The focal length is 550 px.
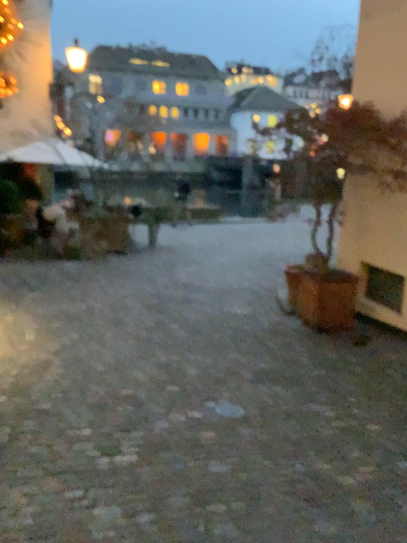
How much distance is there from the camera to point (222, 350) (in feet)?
15.7

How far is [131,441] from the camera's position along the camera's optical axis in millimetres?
2986

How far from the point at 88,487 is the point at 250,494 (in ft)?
2.40

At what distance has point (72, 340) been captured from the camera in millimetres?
4740

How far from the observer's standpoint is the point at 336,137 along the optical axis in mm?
4936

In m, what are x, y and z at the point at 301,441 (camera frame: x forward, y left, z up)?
(3.10, -0.54, -0.95)

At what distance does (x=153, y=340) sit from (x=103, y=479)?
2.40 meters

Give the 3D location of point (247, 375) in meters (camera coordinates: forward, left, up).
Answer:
(4.18, -0.34, -0.79)

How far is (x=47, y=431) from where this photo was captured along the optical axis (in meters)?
3.04

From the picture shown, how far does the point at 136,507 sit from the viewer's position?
7.75ft

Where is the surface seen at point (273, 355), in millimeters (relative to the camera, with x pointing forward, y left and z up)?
(4745, -599, -718)

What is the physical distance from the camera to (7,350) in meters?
4.41

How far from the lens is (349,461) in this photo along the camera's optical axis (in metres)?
2.90

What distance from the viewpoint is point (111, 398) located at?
11.7 ft

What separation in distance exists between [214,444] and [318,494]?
66 centimetres

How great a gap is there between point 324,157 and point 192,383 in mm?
2344
